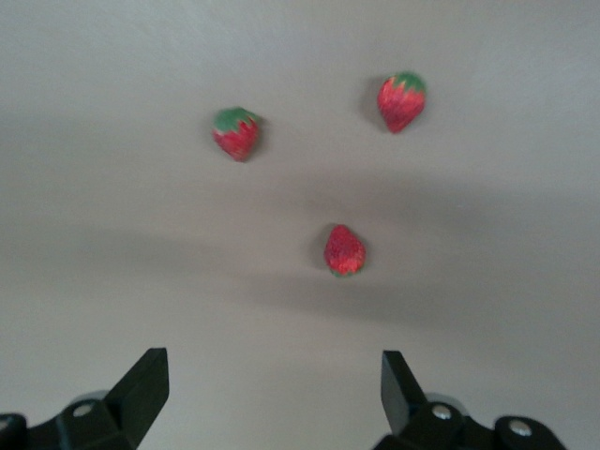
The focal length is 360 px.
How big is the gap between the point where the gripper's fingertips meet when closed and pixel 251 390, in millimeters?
203

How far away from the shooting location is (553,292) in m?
0.30

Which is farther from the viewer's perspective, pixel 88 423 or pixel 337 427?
pixel 337 427

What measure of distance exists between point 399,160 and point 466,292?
12.6 centimetres

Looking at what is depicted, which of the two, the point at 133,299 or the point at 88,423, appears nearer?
the point at 88,423

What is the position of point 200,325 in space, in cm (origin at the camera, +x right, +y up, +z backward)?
(-9.0, -8.8, -31.9)

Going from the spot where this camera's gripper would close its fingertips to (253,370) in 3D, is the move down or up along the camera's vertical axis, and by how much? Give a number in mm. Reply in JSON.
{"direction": "down", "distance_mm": 73}

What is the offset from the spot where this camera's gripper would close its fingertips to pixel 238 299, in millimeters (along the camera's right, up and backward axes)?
(-44, -3, -146)

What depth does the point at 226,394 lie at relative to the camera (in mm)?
342

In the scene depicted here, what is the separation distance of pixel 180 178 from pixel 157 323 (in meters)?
0.13

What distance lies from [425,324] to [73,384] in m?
0.33

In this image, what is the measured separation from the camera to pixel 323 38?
24.4 cm

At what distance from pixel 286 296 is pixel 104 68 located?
0.22 metres

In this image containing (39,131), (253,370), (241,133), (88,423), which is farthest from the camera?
(253,370)

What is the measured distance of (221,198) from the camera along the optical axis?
11.11 inches

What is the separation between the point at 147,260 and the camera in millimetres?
300

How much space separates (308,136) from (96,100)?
6.16 inches

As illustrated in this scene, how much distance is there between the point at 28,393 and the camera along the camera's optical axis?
34.9cm

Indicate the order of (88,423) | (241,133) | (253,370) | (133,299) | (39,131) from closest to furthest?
(88,423)
(241,133)
(39,131)
(133,299)
(253,370)

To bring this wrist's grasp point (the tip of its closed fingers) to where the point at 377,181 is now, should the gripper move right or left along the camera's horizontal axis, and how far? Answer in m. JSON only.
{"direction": "right", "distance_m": 0.067}

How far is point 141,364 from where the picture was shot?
0.436ft

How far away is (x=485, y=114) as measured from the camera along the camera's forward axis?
25.6 cm

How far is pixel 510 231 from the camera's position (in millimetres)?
283

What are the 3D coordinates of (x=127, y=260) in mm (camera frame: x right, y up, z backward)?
(-146, -28, -301)

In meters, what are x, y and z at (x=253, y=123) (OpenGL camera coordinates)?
(-0.033, 0.070, -0.247)

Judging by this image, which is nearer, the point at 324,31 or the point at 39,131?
the point at 324,31

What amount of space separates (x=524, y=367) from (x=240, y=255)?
0.27 meters
